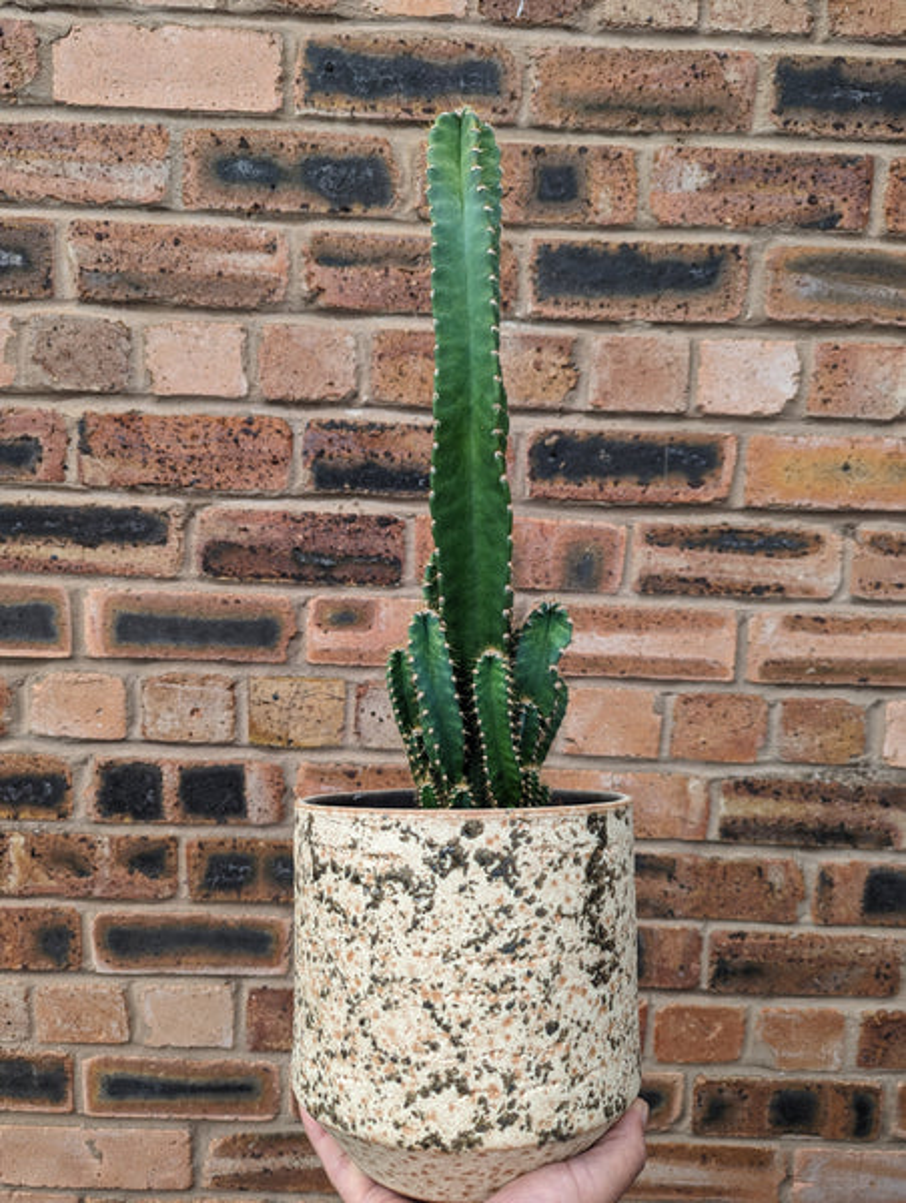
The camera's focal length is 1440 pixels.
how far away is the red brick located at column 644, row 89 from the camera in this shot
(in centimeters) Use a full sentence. In camera coordinates, the red brick located at column 644, row 89 has a depth of 129.6 cm.
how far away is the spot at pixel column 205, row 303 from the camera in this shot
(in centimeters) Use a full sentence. In camera coordinates, the spot at pixel column 205, row 303 has a depth of 131.6 cm.
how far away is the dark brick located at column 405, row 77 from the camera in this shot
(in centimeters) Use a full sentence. In camera coordinates, the dark brick located at column 405, row 77 has a depth of 129.4 cm.
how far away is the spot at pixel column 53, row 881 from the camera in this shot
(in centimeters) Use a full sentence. In camera coordinates, the spot at pixel column 53, row 881 has a depth of 135.1 cm.
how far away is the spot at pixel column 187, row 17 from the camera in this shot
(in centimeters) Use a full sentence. In camera coordinates, the spot at pixel column 187, row 17 has a depth of 129.2 cm.
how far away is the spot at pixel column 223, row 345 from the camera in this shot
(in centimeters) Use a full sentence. In camera coordinates, the spot at pixel column 223, row 345 has a depth of 132.0 cm.
